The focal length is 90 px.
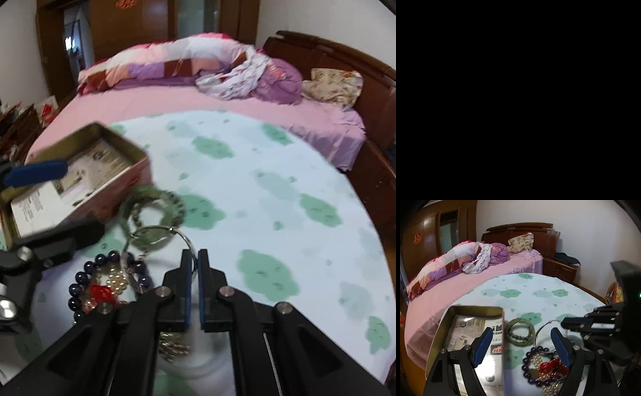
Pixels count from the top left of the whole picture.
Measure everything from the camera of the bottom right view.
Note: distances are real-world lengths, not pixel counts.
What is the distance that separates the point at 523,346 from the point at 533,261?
1.12 metres

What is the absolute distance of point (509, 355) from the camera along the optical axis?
163mm

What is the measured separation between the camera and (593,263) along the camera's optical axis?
1.05m

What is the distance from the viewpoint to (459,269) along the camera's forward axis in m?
0.78

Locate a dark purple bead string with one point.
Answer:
(531,364)

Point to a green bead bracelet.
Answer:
[519,332]

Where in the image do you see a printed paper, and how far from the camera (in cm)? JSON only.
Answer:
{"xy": [468, 333], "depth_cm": 18.6}

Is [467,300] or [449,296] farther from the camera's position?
[449,296]

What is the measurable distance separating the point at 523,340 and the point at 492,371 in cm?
9.4

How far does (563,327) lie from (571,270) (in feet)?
3.90

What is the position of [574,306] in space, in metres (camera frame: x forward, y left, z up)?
(0.269, -0.173, -0.007)

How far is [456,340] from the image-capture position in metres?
0.16

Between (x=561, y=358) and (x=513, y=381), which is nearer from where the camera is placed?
(x=561, y=358)

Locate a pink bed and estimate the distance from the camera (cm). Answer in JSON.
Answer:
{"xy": [475, 275], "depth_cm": 74.2}

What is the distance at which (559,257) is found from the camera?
46.78 inches

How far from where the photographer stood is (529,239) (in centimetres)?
121.0

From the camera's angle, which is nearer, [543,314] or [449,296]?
[543,314]

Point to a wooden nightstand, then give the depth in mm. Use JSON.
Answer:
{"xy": [561, 269], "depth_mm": 1147}

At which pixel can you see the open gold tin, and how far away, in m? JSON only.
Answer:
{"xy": [475, 309], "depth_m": 0.206}

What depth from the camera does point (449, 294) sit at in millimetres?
532

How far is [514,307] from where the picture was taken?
26.2cm

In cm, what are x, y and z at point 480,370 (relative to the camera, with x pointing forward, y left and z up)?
(12.8, 7.6, -12.5)

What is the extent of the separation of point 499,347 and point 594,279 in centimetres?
171.2
